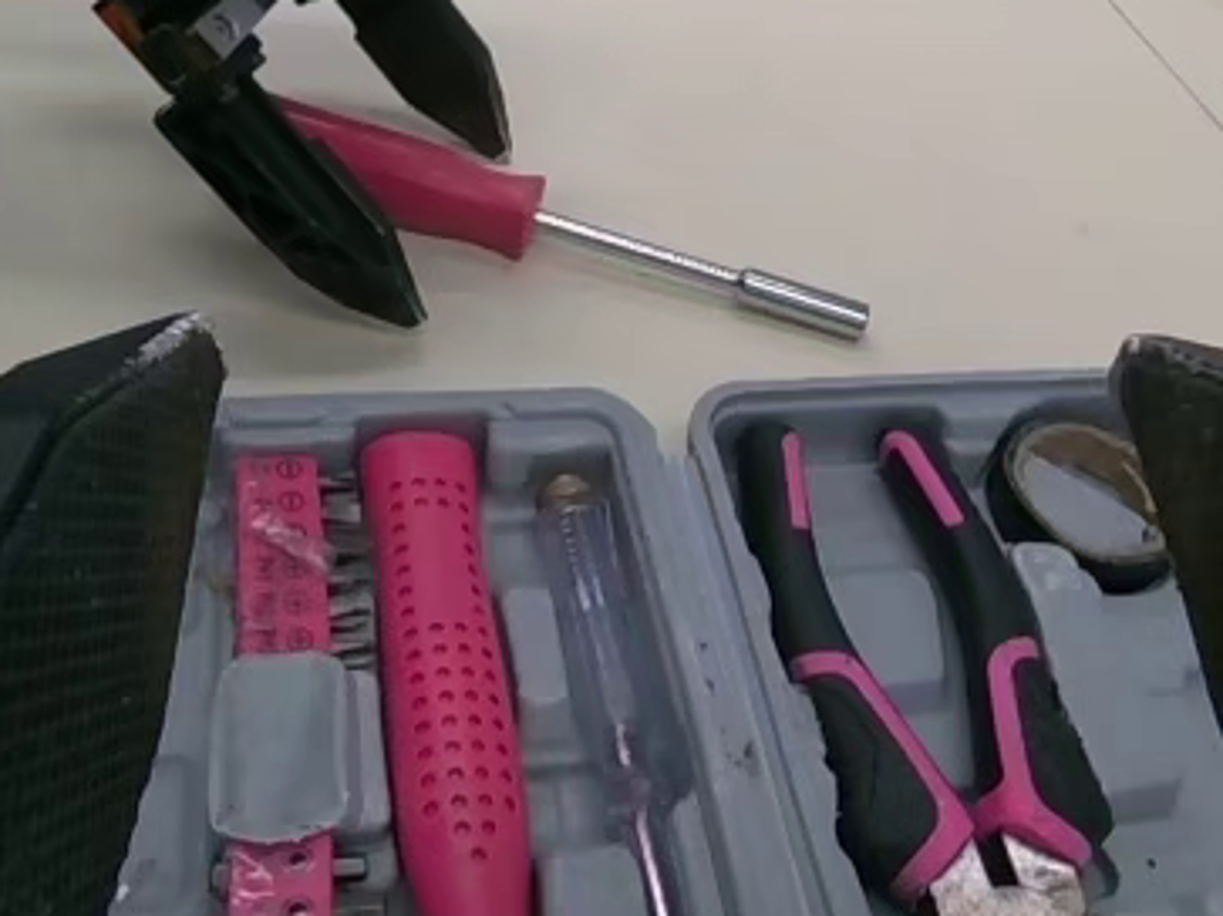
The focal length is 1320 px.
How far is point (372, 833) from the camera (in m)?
0.21
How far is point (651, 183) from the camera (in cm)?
36.7
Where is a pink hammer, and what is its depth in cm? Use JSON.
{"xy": [443, 715], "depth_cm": 22.1}
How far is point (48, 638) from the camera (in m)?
0.07
